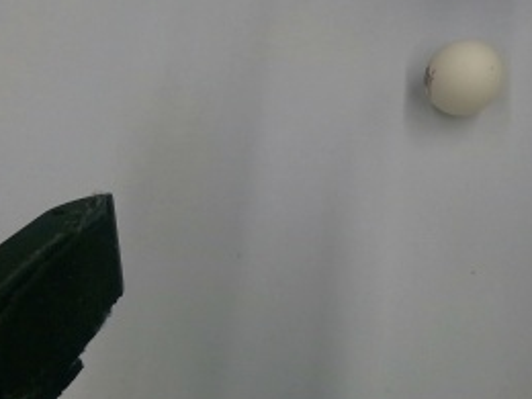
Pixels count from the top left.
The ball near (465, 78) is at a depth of two hundred twenty-six millimetres.
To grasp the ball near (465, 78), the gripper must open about forty millimetres.
